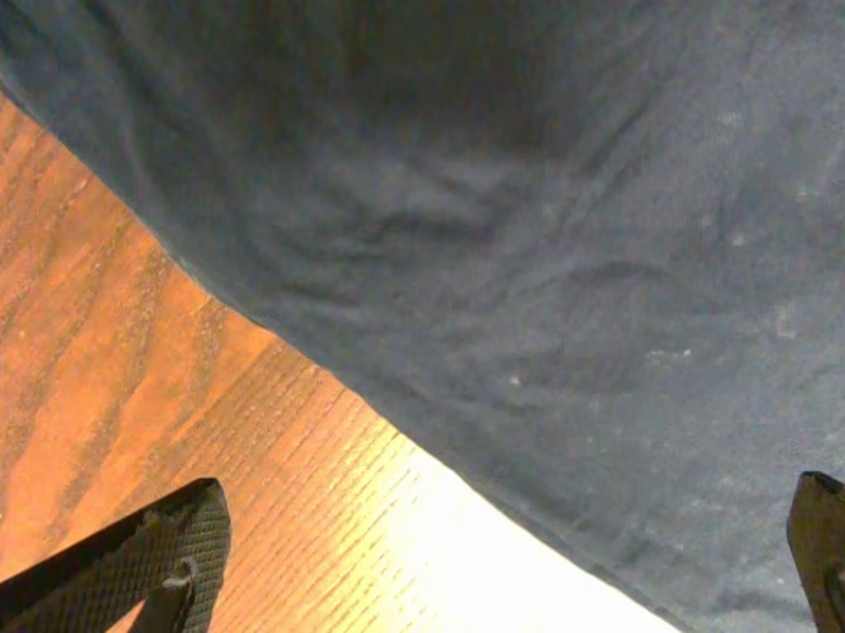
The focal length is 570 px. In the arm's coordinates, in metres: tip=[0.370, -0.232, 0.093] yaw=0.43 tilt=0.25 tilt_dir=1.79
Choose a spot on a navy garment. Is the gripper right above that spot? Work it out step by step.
Navy garment: at (655, 236)
Where the gripper would land: (489, 365)
Offset right in the image ≈ 0.053 m
Offset up in the image ≈ 0.043 m
Image right, in the arm's axes = (cos(yaw), sin(yaw)) = (cos(0.43), sin(0.43)) = (0.909, 0.417)
Image up, in the arm's axes = (-sin(yaw), cos(yaw)) = (-0.417, 0.909)
Move = offset right × image right + offset up × image up = 0.053 × (0.909, 0.417) + 0.043 × (-0.417, 0.909) = (0.030, 0.061) m
Goal = tip + move = (0.370, -0.232) + (0.030, 0.061) = (0.400, -0.171) m
Distance to move = √(0.030² + 0.061²) = 0.068 m
Lined up (within 0.02 m)? 0.068 ≥ 0.02, so no
